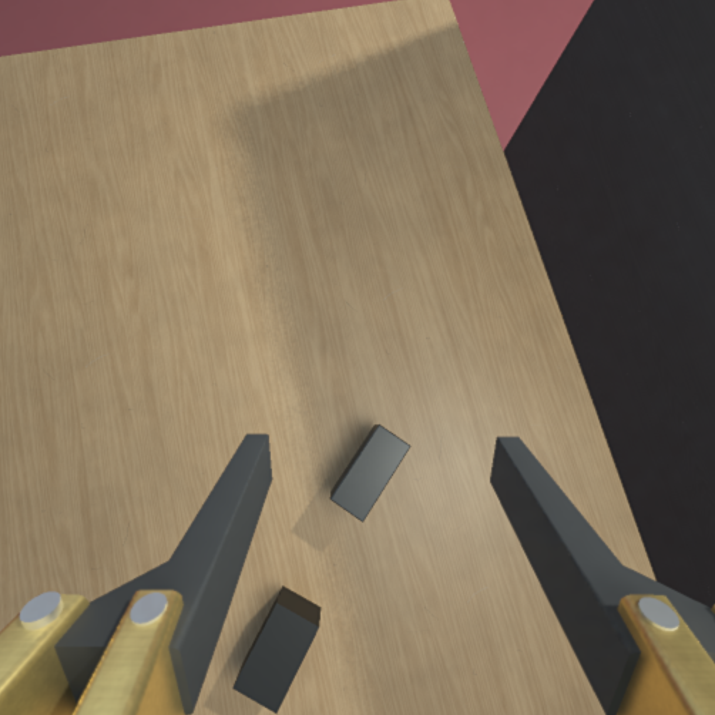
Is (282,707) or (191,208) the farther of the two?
(191,208)

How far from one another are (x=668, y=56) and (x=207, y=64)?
0.590 meters

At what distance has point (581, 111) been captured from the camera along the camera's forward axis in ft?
2.142

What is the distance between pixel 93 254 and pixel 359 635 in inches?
18.68

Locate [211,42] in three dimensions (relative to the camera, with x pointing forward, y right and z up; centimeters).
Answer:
(47.3, -18.0, 38.9)

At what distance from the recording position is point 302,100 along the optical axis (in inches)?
18.31

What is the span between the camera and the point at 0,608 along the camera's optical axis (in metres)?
0.347

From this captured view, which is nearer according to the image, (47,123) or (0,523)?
(0,523)

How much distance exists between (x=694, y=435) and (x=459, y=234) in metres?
0.499

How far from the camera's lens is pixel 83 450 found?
0.377 metres

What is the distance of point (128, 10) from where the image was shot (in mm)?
1200

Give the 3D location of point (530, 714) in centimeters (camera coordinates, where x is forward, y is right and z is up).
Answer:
(35.5, 16.1, -33.2)

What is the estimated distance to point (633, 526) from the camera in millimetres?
393

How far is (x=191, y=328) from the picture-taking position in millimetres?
405

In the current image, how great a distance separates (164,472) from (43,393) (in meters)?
0.146

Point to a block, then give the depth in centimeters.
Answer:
[369,472], 34.3 centimeters

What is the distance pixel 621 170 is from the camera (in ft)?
1.981

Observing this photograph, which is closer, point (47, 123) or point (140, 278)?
point (140, 278)
